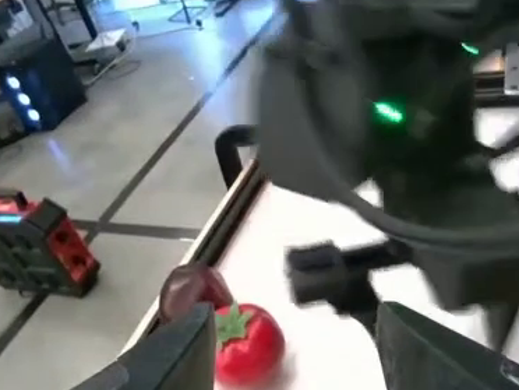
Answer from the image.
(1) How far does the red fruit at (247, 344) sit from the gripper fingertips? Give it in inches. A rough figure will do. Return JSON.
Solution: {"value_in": 9}
